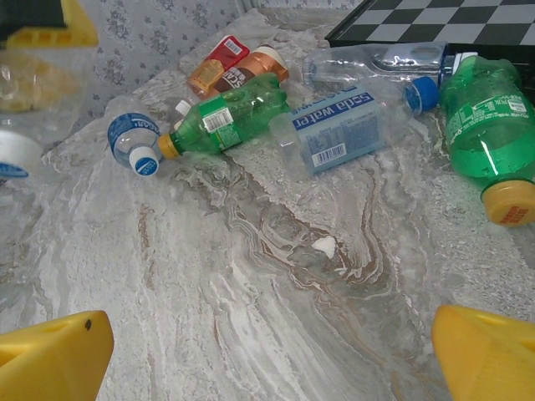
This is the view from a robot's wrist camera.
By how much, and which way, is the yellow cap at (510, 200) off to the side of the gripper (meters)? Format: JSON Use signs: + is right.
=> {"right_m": 0.153}
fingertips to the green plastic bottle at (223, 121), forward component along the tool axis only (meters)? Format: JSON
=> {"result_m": 0.298}
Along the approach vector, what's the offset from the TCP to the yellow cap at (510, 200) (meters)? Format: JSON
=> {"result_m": 0.116}
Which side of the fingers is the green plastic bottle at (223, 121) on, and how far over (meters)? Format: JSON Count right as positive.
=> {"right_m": -0.050}
